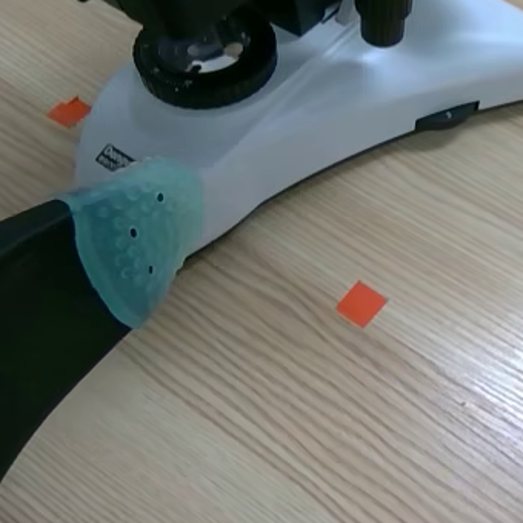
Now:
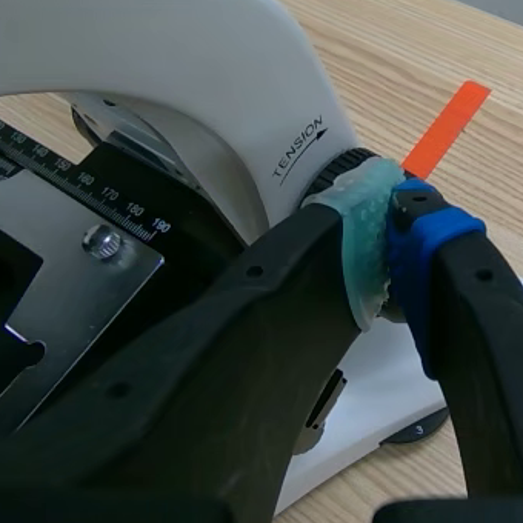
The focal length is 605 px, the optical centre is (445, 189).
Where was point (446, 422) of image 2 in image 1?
[463, 132]
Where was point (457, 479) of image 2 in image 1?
[472, 167]
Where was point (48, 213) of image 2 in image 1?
out of view
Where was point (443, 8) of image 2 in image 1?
out of view
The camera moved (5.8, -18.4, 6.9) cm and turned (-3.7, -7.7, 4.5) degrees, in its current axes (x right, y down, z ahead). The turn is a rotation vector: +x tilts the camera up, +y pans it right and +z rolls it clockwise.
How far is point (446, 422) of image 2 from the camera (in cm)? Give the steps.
In image 1: (463, 132)
Lens distortion: small
Corrected for the turn = (463, 132) rotated by (3.7, 7.7, -4.5) degrees = (539, 87)
Disparity in y = 87 − 422 = -335 px
Pixels from centre = 87 − 189 = -102 px
Depth = (focal length × move down − pixels from centre × move ahead) / disparity = (605 × (-18.4) − (-102) × 6.9) / (-335) = (-11132 − (-703.8)) / (-335) = -10428.2 / (-335) = 31.1 cm
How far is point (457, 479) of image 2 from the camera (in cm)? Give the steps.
In image 1: (472, 167)
Lens distortion: small
Corrected for the turn = (472, 167) rotated by (3.7, 7.7, -4.5) degrees = (551, 122)
Disparity in y = 122 − 479 = -357 px
Pixels from centre = 122 − 189 = -67 px
Depth = (focal length × move down − pixels from centre × move ahead) / disparity = (605 × (-18.4) − (-67) × 6.9) / (-357) = (-11132 − (-462.3)) / (-357) = -10669.7 / (-357) = 29.9 cm
